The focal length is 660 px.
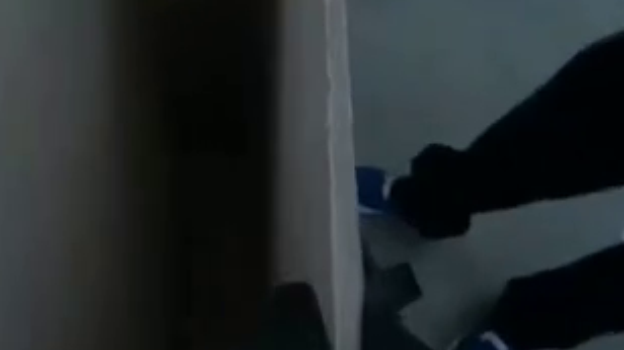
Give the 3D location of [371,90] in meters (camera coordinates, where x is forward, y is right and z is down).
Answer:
(1.723, 0.150, -0.218)

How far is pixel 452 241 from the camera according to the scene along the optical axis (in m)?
1.578

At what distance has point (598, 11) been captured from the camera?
6.880 feet

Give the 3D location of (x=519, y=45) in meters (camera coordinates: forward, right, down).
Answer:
(1.937, 0.588, -0.368)

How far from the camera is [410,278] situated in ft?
1.534

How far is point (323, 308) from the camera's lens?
0.092 m

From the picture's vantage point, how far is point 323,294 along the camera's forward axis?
94 mm

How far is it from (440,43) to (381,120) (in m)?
0.331

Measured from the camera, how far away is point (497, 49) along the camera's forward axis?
6.264ft

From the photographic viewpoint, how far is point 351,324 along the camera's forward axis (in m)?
0.085

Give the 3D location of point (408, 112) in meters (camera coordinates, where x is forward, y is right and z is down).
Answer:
(1.728, 0.244, -0.160)

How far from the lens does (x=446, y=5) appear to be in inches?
75.76

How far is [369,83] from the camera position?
5.676 feet

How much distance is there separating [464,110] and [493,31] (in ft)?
0.990
